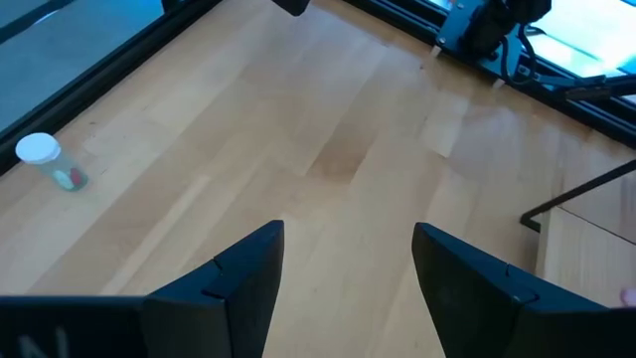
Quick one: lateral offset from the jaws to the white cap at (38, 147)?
0.240 m left
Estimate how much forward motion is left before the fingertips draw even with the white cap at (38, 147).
0.154 m
